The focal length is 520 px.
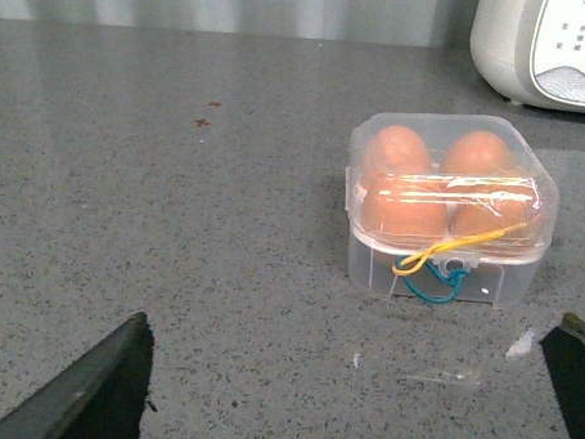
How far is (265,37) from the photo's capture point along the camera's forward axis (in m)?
0.724

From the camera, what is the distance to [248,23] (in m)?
0.726

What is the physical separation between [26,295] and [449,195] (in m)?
0.210

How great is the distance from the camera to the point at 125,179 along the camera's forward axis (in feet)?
1.155

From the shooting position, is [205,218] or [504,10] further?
[504,10]

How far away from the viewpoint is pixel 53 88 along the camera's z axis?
0.506m

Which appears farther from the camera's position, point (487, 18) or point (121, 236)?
point (487, 18)

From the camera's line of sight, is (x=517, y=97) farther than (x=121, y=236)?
Yes

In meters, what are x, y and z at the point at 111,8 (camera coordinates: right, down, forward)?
(-0.257, -0.299, 0.732)

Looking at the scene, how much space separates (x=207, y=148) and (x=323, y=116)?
123mm

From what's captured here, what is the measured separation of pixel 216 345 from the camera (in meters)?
0.228

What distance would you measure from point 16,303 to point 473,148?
248 mm

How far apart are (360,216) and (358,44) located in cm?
53.0

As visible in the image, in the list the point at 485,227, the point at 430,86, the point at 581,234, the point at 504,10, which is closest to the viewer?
the point at 485,227

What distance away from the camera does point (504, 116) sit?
49.1 centimetres

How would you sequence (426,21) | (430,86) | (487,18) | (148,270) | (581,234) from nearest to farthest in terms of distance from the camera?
(148,270), (581,234), (487,18), (430,86), (426,21)

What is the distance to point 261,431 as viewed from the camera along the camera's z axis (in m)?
0.191

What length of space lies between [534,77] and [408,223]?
0.309 metres

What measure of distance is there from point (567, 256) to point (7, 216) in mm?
333

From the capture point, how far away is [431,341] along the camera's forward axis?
234 millimetres

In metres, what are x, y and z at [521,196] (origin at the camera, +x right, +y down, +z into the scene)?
(0.105, -0.011, 0.233)

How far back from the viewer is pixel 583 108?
470 mm

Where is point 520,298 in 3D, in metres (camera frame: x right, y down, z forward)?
(0.115, 0.040, 0.256)
